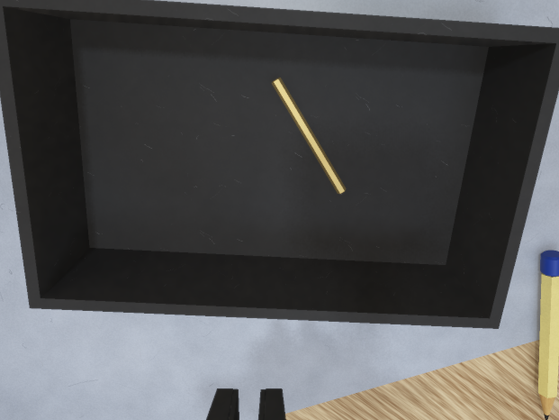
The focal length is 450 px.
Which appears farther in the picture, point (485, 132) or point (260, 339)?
point (260, 339)

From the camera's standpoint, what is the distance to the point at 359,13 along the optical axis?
0.598ft

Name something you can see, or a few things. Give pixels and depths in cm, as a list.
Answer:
- pencil (550, 326): 22.1 cm
- tray (232, 179): 20.1 cm

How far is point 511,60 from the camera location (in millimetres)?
166

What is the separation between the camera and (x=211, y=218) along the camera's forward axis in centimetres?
20.7

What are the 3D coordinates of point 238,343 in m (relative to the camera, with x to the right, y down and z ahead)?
(-0.022, 0.070, 0.233)

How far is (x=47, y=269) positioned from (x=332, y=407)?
0.550 feet

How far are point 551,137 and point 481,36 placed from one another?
0.287 ft

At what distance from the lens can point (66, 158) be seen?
7.17 inches

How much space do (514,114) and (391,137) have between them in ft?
0.164

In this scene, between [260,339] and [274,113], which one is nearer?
[274,113]

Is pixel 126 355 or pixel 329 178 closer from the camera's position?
pixel 329 178

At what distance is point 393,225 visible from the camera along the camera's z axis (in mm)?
209

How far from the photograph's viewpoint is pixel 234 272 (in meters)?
0.196

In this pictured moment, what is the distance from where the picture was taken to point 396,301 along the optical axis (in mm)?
180

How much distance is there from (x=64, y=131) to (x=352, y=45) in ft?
0.400

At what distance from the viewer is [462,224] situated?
0.200m

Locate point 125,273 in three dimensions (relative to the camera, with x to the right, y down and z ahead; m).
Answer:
(-0.065, 0.027, 0.189)
